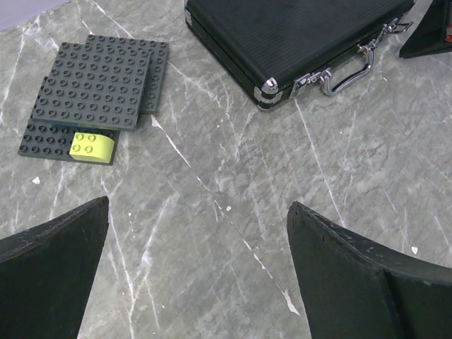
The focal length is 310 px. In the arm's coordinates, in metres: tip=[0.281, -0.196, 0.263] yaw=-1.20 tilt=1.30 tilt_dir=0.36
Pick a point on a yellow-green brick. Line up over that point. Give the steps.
Yellow-green brick: at (91, 149)
Spot straight below the gripper: (197, 265)
Gap right in the image ≈ -0.139 m
Gap up in the image ≈ 0.137 m
Image right, in the arm's axes = (cos(yaw), sin(yaw)) = (cos(-1.20), sin(-1.20)) = (0.362, -0.932)
Image up, in the arm's axes = (-sin(yaw), cos(yaw)) = (0.932, 0.362)
Move = gap right · image right + gap up · image up = -0.139 · (0.362, -0.932) + 0.137 · (0.932, 0.362) = (0.077, 0.179) m
Target = tip + move = (0.281, -0.196) + (0.077, 0.179) = (0.358, -0.017) m
Length of the move = √(0.077² + 0.179²) = 0.195 m
Lined up already (within 0.02 m)? 0.195 ≥ 0.02, so no
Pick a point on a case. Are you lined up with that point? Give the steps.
Case: at (278, 40)
Spot straight below the gripper: (197, 265)
Gap right in the image ≈ 0.103 m
Gap up in the image ≈ 0.290 m
Image right, in the arm's axes = (cos(yaw), sin(yaw)) = (cos(-1.20), sin(-1.20)) = (0.362, -0.932)
Image up, in the arm's axes = (-sin(yaw), cos(yaw)) = (0.932, 0.362)
Move = gap right · image right + gap up · image up = 0.103 · (0.362, -0.932) + 0.290 · (0.932, 0.362) = (0.308, 0.009) m
Target = tip + move = (0.281, -0.196) + (0.308, 0.009) = (0.589, -0.187) m
Length of the move = √(0.308² + 0.009²) = 0.308 m
Lined up (within 0.02 m)? 0.308 ≥ 0.02, so no
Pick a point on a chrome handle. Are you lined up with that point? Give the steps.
Chrome handle: at (331, 91)
Spot straight below the gripper: (197, 265)
Gap right in the image ≈ 0.195 m
Gap up in the image ≈ 0.253 m
Image right, in the arm's axes = (cos(yaw), sin(yaw)) = (cos(-1.20), sin(-1.20)) = (0.362, -0.932)
Image up, in the arm's axes = (-sin(yaw), cos(yaw)) = (0.932, 0.362)
Move = gap right · image right + gap up · image up = 0.195 · (0.362, -0.932) + 0.253 · (0.932, 0.362) = (0.306, -0.090) m
Target = tip + move = (0.281, -0.196) + (0.306, -0.090) = (0.587, -0.286) m
Length of the move = √(0.306² + (-0.090)²) = 0.319 m
Lined up (within 0.02 m)? 0.319 ≥ 0.02, so no
